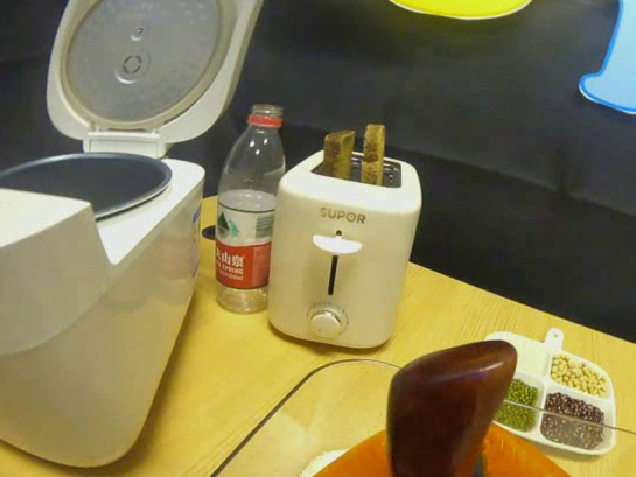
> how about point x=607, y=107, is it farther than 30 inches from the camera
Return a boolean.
False
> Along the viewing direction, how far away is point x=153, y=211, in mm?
231 millimeters
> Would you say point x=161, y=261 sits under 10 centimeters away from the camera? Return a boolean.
False
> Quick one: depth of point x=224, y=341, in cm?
34.0 centimeters
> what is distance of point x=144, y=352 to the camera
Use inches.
8.5 inches
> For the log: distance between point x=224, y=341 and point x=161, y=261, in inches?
5.4 inches
